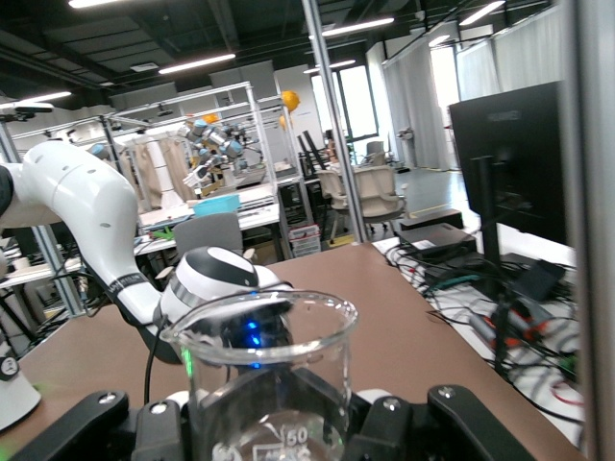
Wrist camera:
Prompt: From the camera, how far is the cup @ column 263, row 360? Use centimetres. Roughly is fine. Leave out the unit.
Response: 10

Prompt: Please report the distance between the lens and the spot at pixel column 504, row 408. Use centimetres. Roughly is fine. Leave out the unit.
Response: 55

Prompt: Given the spot at pixel column 378, row 385 and the spot at pixel column 97, row 409, return the one closer to the camera.
Response: spot at pixel column 97, row 409

